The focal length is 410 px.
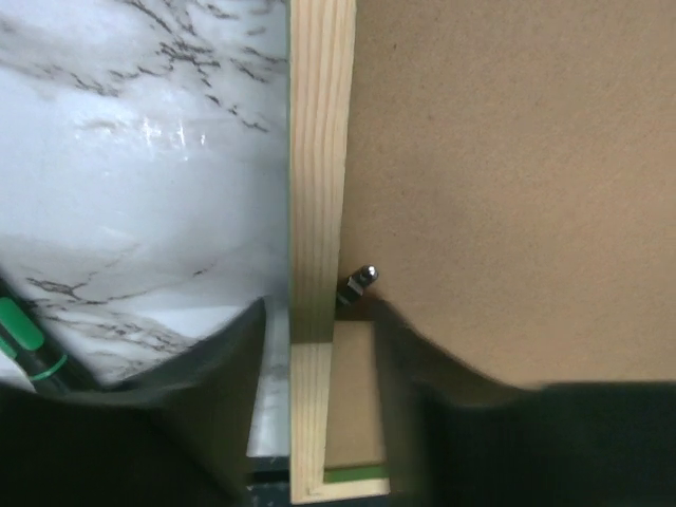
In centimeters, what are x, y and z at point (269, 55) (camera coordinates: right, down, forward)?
(-1.9, -5.5, 11.2)

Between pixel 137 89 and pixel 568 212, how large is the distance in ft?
0.463

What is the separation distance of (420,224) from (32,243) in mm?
126

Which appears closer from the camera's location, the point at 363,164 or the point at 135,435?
the point at 135,435

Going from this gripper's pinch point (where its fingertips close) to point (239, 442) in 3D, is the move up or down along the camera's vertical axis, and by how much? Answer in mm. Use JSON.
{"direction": "down", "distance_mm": 29}

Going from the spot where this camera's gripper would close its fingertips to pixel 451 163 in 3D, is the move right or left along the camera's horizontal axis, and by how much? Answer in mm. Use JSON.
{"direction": "right", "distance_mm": 41}

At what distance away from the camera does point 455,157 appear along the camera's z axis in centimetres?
12.7

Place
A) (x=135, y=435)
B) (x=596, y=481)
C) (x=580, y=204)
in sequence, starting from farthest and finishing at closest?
(x=580, y=204), (x=135, y=435), (x=596, y=481)

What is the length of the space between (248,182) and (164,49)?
4.2 cm

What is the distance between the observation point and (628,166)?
136 millimetres

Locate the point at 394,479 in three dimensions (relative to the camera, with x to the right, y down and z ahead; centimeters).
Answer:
(1.4, 5.6, 10.5)

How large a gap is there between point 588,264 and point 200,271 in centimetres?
14.4

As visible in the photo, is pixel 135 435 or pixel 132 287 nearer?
pixel 135 435

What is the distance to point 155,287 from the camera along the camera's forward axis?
14.7 centimetres

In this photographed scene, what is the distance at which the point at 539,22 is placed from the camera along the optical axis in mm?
110

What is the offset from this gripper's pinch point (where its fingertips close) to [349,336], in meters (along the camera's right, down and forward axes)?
(0.010, 0.011, 0.012)

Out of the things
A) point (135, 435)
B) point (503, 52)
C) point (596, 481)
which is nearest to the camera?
point (596, 481)

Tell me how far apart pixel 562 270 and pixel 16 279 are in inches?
7.63

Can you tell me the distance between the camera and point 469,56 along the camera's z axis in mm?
112

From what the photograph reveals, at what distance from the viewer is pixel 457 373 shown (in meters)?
0.082

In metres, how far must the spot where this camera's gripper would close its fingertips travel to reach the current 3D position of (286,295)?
0.017

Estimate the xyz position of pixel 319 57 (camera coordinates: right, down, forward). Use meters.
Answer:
(-0.005, -0.051, 0.105)

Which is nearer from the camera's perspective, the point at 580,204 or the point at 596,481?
the point at 596,481

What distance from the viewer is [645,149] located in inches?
5.24

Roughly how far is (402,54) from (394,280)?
7.3cm

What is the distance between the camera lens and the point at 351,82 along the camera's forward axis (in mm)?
109

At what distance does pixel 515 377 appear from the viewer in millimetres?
185
